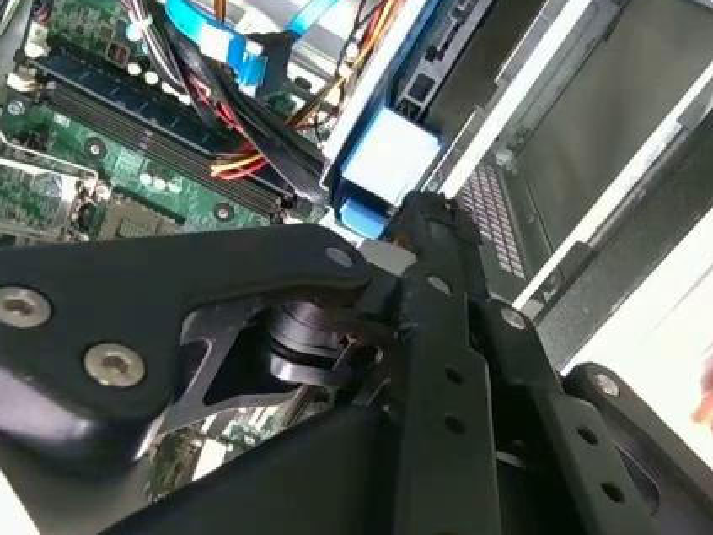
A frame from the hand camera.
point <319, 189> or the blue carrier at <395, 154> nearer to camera The blue carrier at <395, 154>
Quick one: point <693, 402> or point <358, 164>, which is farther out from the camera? Point <693, 402>
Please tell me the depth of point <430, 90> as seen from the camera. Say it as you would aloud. Twenty centimetres
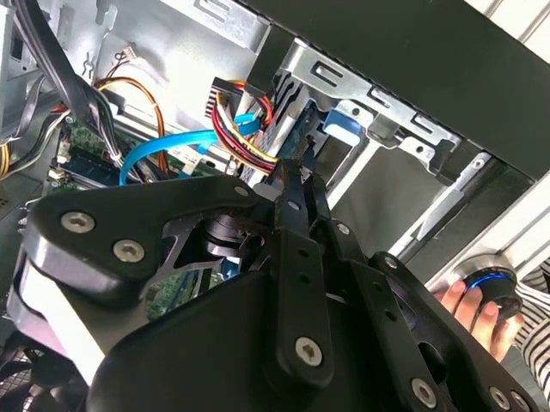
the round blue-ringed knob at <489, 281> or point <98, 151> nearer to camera Point <98, 151>
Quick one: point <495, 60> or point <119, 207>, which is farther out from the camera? Point <495, 60>
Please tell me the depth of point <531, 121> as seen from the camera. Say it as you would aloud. Thirteen centimetres
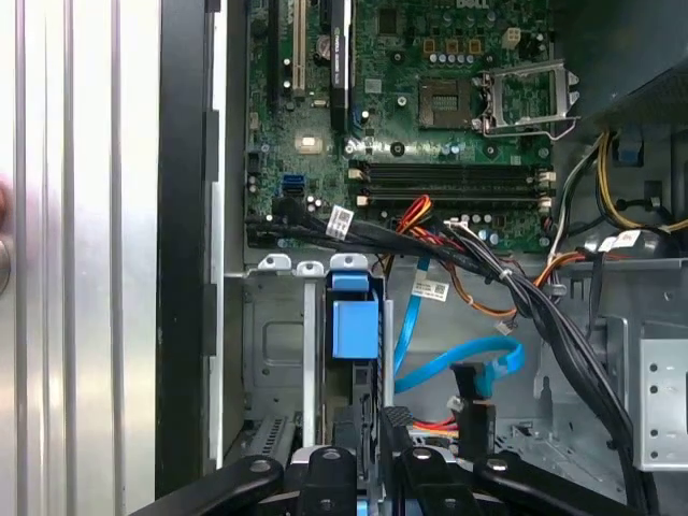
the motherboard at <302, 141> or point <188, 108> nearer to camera Point <188, 108>
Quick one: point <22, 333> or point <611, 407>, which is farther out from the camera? Point <22, 333>
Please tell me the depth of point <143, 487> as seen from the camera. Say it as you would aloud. Thirty-five centimetres
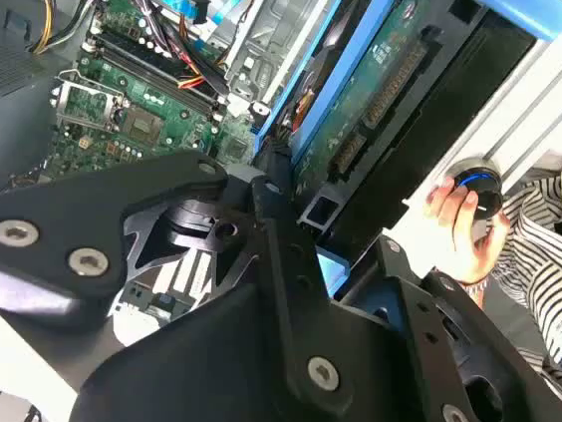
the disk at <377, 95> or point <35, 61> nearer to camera The disk at <377, 95>
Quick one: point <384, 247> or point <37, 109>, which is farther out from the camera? Point <37, 109>
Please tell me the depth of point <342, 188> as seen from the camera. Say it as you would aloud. Twelve centimetres
